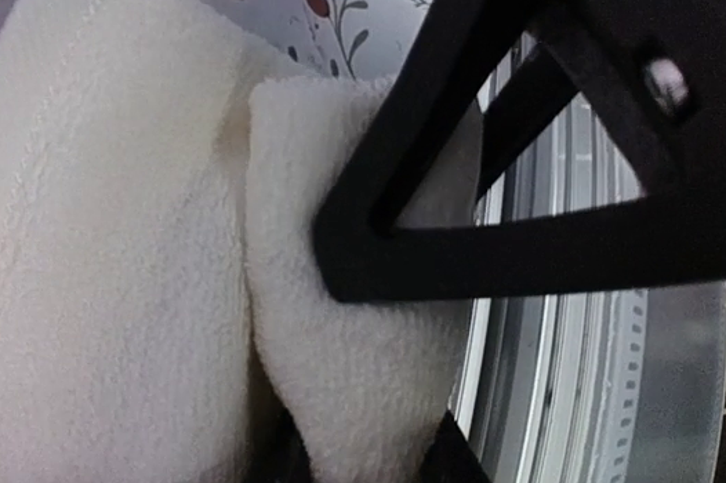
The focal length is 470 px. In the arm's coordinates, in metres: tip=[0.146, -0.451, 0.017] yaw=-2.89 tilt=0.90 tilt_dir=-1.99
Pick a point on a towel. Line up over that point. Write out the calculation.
Towel: pixel (97, 382)
Where the gripper would land: (365, 417)
Gap right in the picture ≈ -0.054 m
Gap up in the picture ≈ 0.010 m
Picture right, in the arm's axes = (cos(yaw), sin(yaw)) = (cos(-2.89), sin(-2.89)) = (-0.969, -0.249)
Picture up, in the arm's axes = (-sin(yaw), cos(yaw)) = (0.249, -0.969)
Move = gap right × picture right + gap up × picture up = -0.054 × (-0.969, -0.249) + 0.010 × (0.249, -0.969) = (0.055, 0.004) m
New position = tip + move = (0.146, -0.451) + (0.055, 0.004) = (0.201, -0.447) m
Length of the move = √(0.055² + 0.004²) = 0.055 m
Already lined up (within 0.02 m)? 0.055 ≥ 0.02, so no
